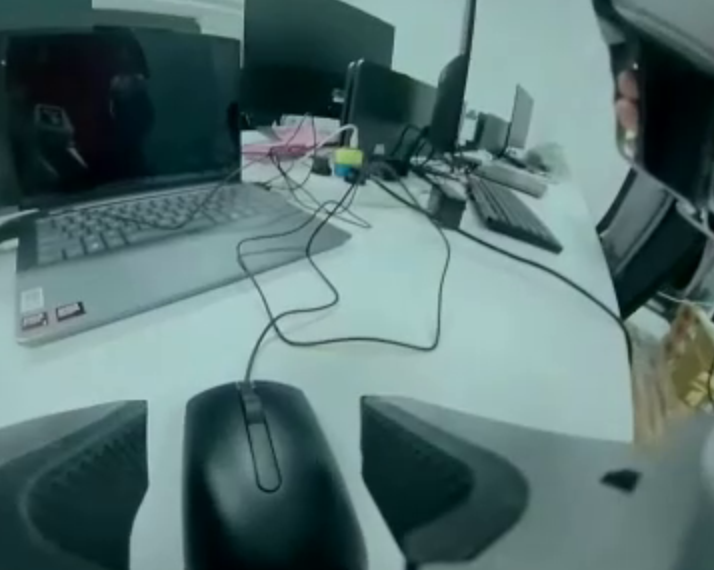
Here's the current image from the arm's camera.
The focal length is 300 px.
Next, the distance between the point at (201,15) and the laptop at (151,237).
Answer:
about 365.8 cm
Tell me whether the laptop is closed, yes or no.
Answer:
No, it is open.
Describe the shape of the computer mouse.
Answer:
Rounded, elongated oval
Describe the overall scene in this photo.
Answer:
A white desk in what looks like an office holds computer equipment, including an open laptop on the left, monitors and a keyboard further back. A black wired mouse sits in the foreground between two dark gripper fingers, with its thin cable looping across the desk. More tangled cables and a pink item lie behind it.
